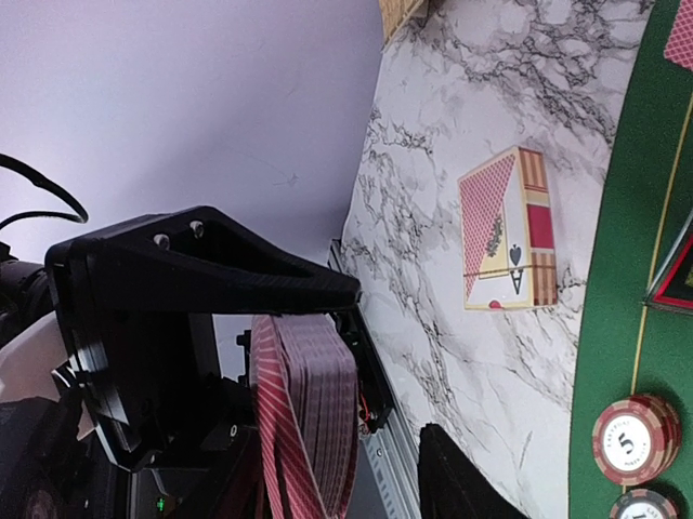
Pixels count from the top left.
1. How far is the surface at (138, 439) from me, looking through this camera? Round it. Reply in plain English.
About 13 centimeters from the camera.
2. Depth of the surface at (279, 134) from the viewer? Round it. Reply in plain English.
I'd estimate 51 centimeters.
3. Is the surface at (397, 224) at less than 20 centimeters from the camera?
no
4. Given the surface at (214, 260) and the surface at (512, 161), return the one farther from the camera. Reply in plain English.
It would be the surface at (512, 161).
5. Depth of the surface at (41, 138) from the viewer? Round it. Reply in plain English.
41 centimeters, roughly.
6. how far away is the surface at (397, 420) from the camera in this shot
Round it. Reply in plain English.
It's roughly 36 centimeters from the lens.
